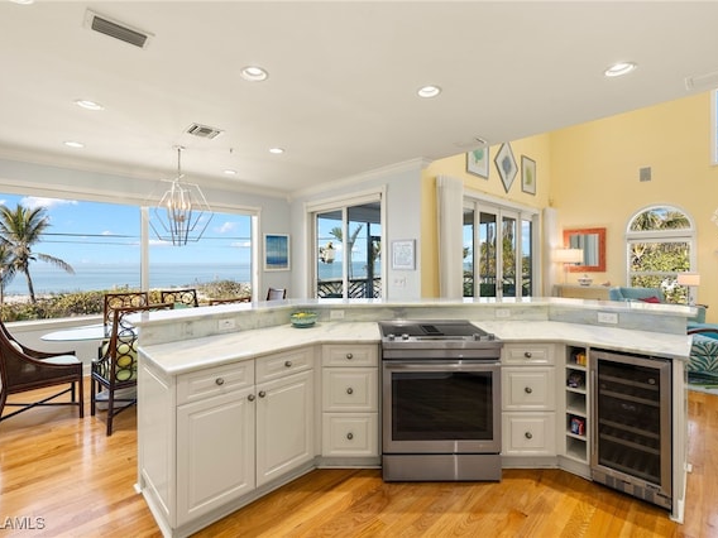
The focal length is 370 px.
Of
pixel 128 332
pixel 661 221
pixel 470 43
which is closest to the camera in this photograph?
pixel 470 43

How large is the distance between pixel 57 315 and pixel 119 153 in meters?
2.14

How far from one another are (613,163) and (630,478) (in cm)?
708

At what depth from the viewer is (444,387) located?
7.75 feet

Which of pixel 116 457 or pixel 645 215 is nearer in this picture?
pixel 116 457

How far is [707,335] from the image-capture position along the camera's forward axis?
4.51 meters

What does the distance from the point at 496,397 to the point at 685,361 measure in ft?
3.35

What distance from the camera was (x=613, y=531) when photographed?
1.90 m

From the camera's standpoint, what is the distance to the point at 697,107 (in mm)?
6413

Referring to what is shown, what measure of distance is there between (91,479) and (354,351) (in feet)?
6.14

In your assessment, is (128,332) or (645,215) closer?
(128,332)

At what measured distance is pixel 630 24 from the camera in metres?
1.89

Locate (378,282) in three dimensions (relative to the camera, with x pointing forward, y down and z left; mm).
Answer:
(5365, 193, -284)

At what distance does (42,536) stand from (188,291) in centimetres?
331

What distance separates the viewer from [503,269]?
629 cm

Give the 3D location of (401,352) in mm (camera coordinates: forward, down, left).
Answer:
(2354, 535, -270)

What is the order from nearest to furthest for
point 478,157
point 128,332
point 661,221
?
point 128,332 < point 478,157 < point 661,221

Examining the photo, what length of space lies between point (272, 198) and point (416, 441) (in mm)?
5001

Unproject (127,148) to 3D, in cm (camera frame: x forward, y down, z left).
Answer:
(397, -129, 247)

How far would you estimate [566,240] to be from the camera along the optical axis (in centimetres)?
787

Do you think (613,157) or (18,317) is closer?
(18,317)

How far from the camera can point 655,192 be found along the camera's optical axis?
684 cm

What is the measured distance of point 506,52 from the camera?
7.09 ft
